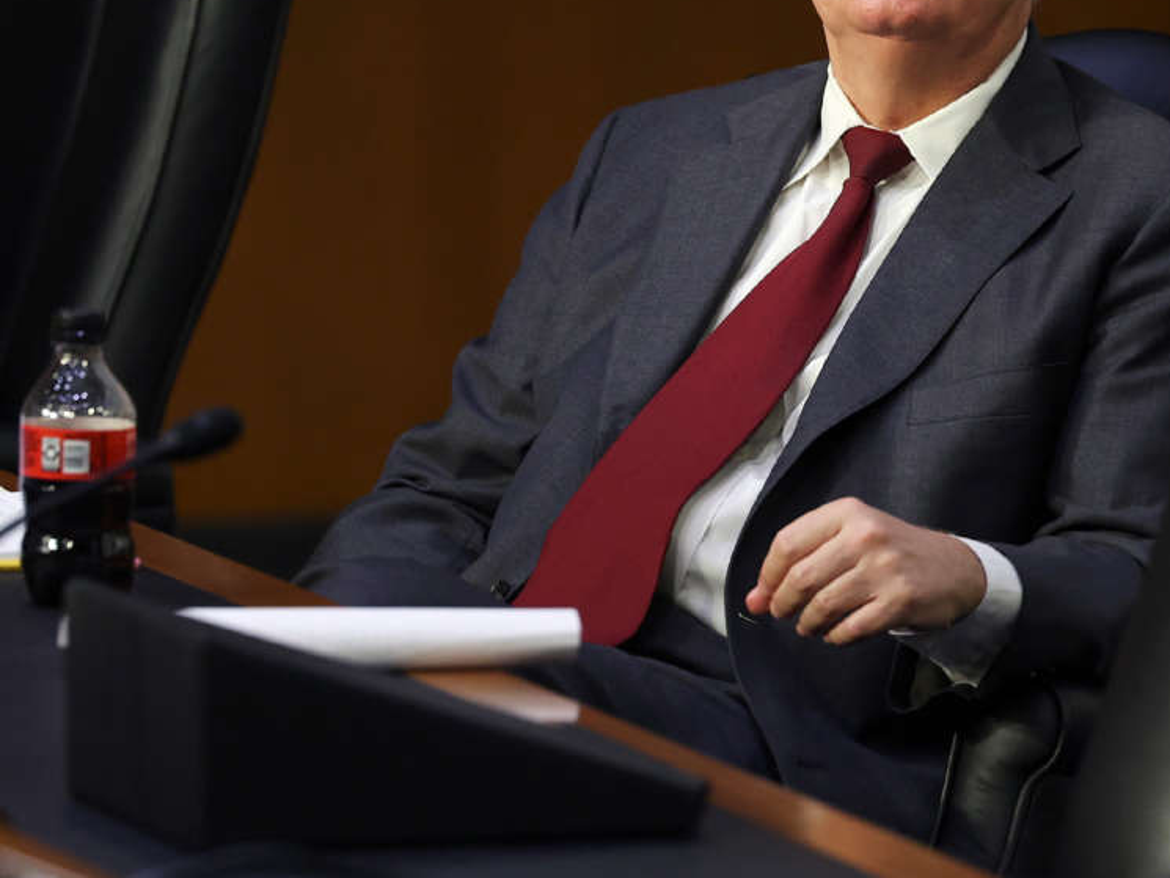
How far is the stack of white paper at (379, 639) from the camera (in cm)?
563.0
